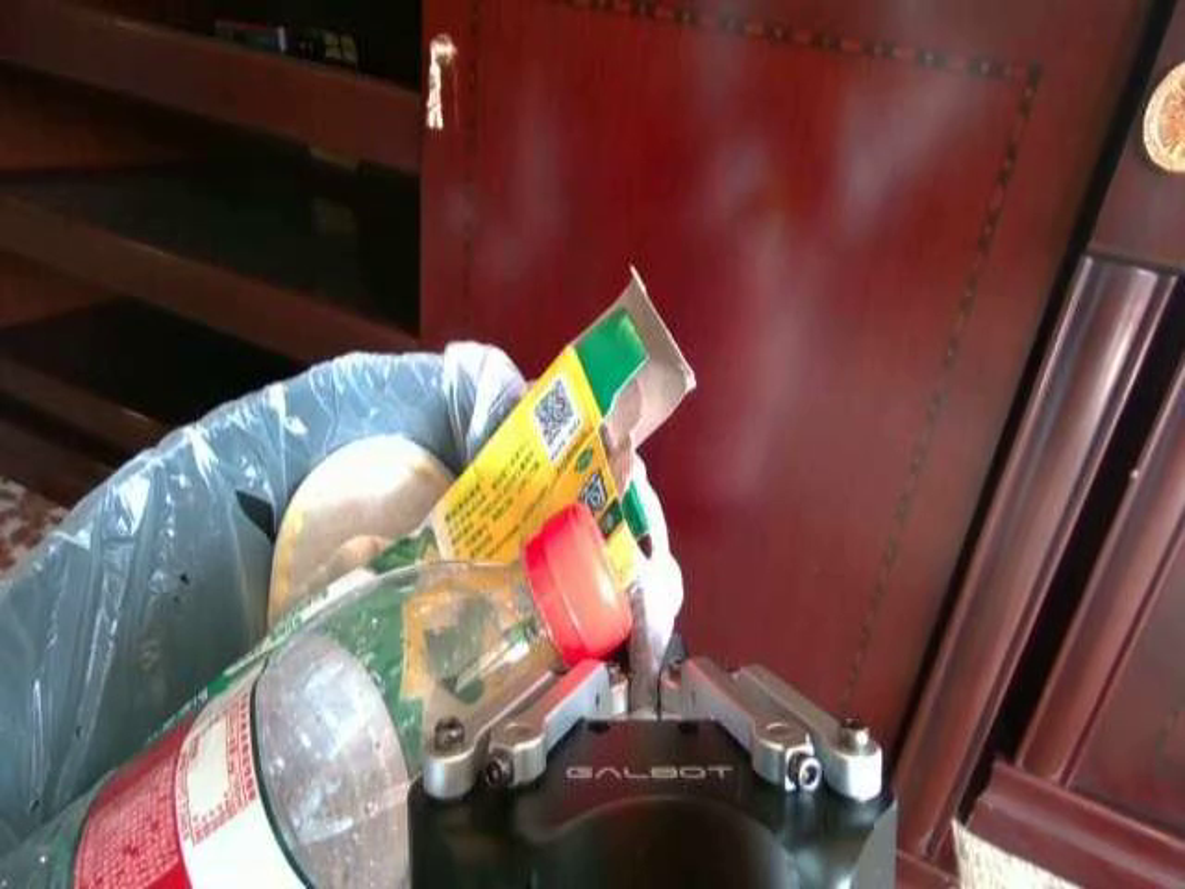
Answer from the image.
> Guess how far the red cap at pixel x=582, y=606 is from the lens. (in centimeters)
15.4 centimetres
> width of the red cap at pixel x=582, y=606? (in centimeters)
2.0 centimetres
